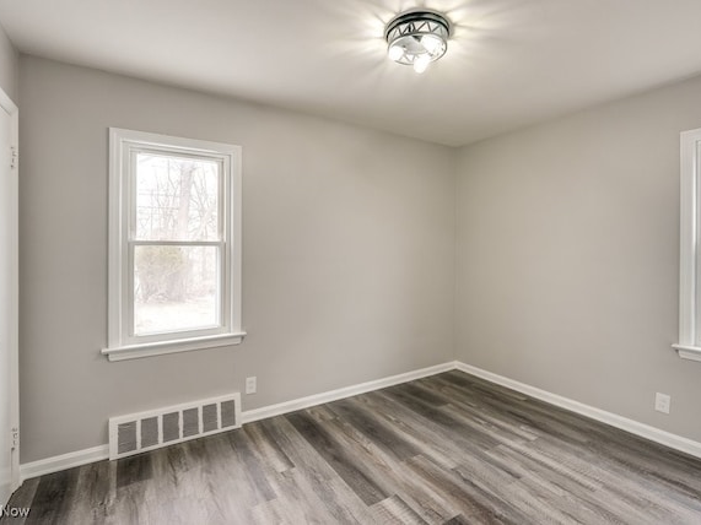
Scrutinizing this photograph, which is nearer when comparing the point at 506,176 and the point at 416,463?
the point at 416,463

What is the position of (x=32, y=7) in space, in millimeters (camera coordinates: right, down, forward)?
(-1559, -1250, 1836)

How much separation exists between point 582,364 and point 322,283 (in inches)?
91.9

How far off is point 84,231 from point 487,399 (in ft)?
11.4

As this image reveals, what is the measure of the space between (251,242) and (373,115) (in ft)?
5.06

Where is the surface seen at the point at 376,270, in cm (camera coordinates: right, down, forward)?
(26, 8, 367)

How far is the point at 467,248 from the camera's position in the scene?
415 cm

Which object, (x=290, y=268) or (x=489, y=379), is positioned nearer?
(x=290, y=268)

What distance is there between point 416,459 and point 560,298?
1.92m

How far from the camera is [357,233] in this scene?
3544 millimetres

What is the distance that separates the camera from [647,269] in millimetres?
2722

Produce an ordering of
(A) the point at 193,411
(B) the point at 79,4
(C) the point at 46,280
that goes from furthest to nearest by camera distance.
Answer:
1. (A) the point at 193,411
2. (C) the point at 46,280
3. (B) the point at 79,4

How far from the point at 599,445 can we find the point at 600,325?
923 mm

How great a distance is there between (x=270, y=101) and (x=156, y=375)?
2236 millimetres

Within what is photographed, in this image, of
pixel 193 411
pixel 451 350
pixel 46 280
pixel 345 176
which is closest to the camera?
pixel 46 280

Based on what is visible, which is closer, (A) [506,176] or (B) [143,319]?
(B) [143,319]

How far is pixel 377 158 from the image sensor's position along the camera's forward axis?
3.66 metres

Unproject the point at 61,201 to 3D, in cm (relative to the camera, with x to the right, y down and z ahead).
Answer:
(-181, -38, 235)

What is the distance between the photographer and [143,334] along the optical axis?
2.62m

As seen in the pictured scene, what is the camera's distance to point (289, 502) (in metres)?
2.05

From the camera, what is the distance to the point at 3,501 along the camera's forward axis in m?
1.96

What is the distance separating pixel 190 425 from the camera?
8.95ft

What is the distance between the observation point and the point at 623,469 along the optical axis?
2.32m
